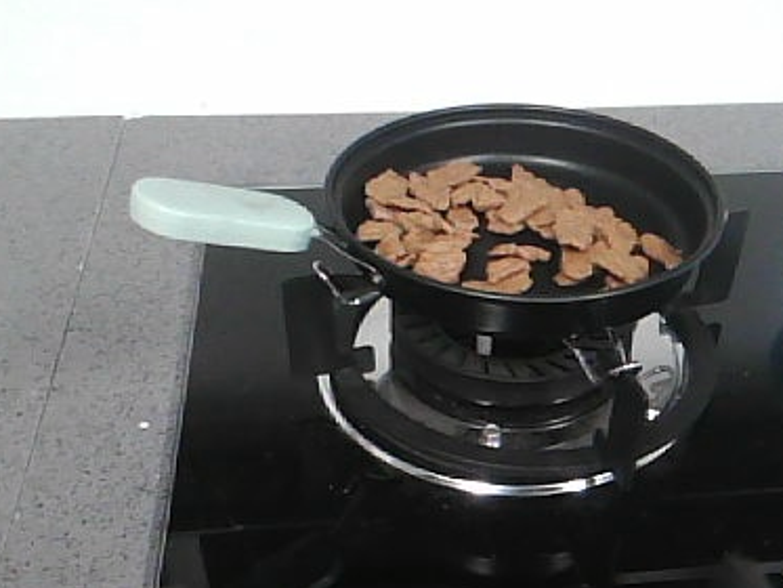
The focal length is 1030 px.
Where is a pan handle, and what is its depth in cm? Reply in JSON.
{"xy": [173, 208], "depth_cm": 34.3}
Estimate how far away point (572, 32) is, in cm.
65.3
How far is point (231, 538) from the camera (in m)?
0.396
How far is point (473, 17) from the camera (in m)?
0.639
